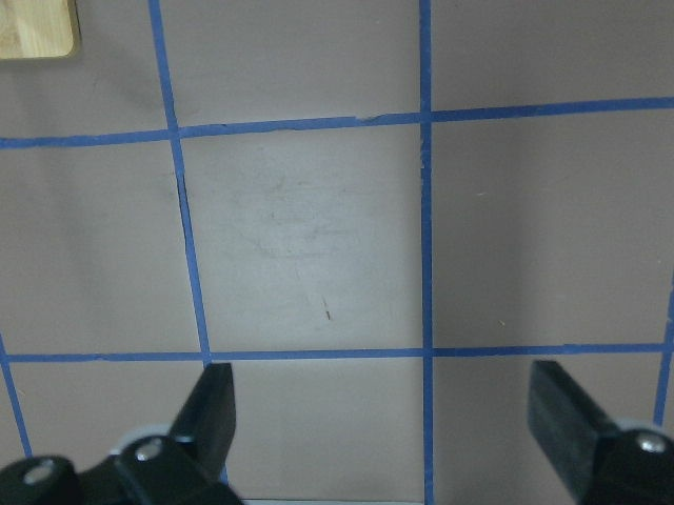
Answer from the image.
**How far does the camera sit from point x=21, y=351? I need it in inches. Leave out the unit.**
22

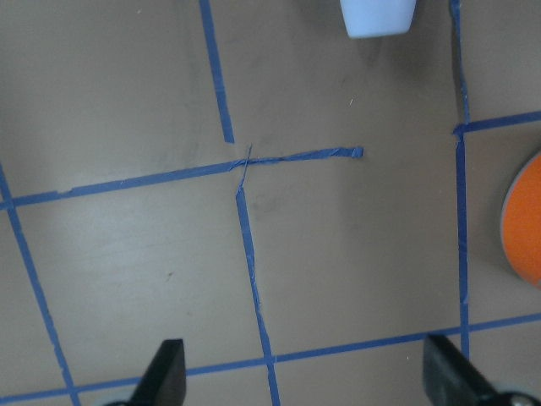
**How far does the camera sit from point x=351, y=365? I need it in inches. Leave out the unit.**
19

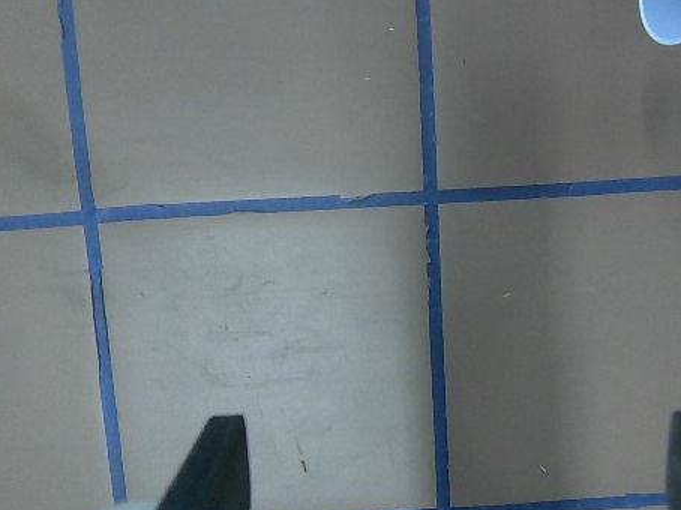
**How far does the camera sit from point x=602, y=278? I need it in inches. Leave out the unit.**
19

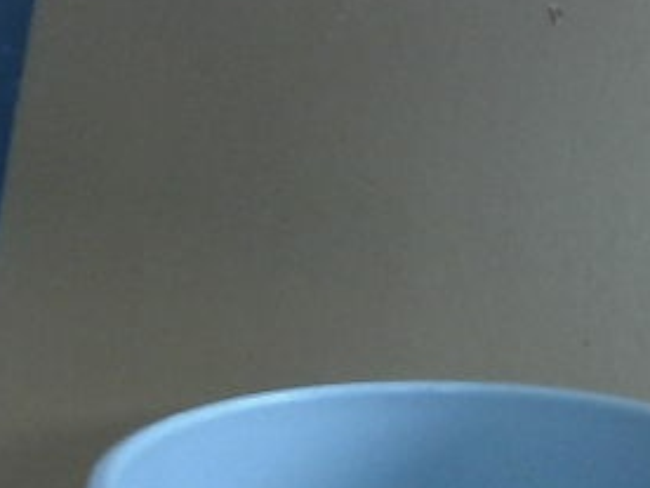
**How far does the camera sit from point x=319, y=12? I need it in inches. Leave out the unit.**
7

